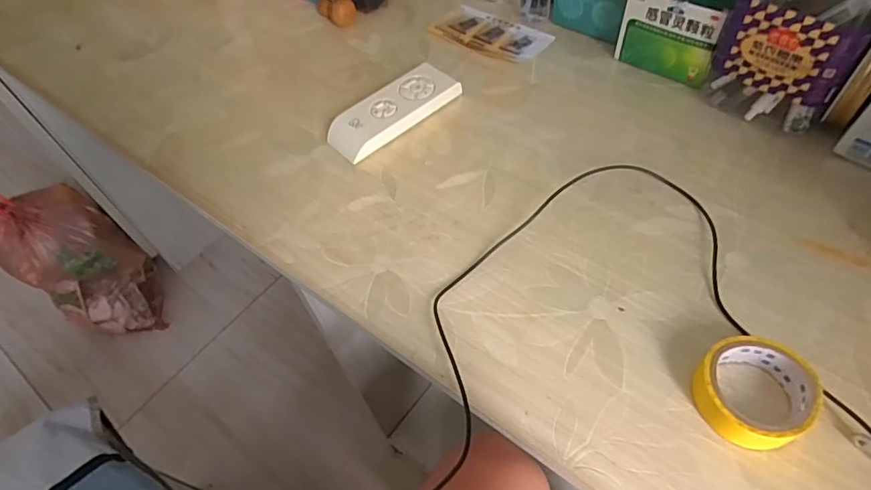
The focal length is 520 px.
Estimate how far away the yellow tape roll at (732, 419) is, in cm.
30.1
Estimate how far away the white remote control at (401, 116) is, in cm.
47.2
